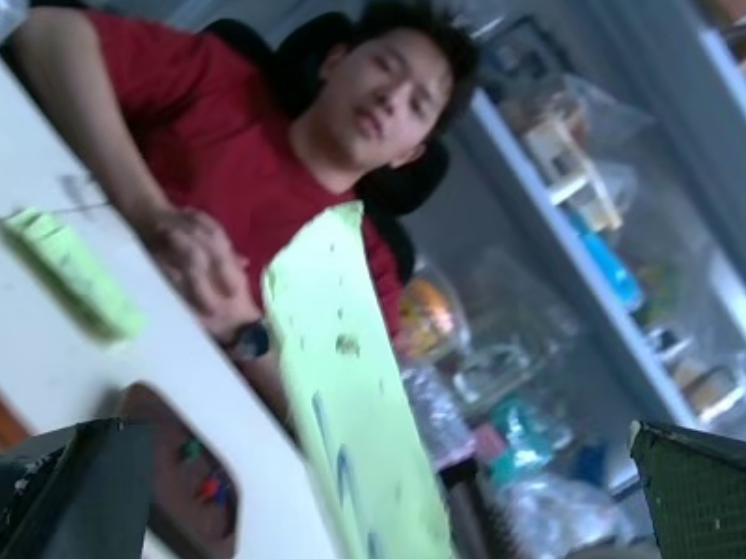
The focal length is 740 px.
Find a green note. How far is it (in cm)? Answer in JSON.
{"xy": [55, 248], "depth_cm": 43.5}
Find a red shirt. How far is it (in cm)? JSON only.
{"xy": [207, 123], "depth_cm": 89.1}
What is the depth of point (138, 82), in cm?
86.4
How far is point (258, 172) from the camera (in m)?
0.907
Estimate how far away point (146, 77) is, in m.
0.867
